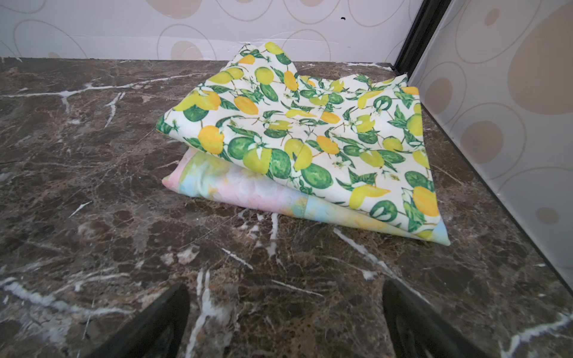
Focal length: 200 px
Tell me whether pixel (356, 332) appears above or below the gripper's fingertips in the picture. Below
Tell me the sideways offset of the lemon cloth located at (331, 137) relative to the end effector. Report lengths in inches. Right: 1.7 in
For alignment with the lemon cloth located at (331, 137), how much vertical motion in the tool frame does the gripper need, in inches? Up: 1.4 in
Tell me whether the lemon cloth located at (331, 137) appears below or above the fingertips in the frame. Above
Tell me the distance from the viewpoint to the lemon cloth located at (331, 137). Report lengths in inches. 7.6 in
